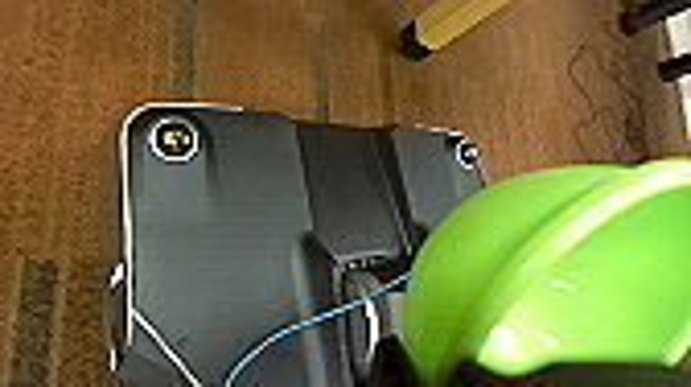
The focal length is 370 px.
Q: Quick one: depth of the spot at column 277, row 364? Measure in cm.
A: 45.8 centimetres
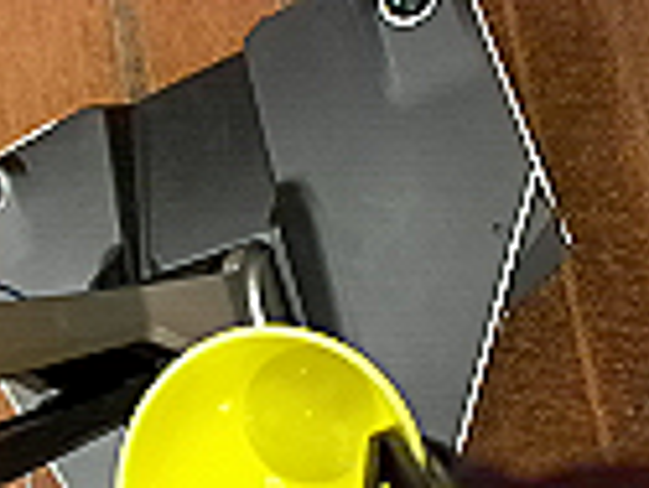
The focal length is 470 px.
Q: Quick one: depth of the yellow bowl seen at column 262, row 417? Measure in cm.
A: 17.3 centimetres
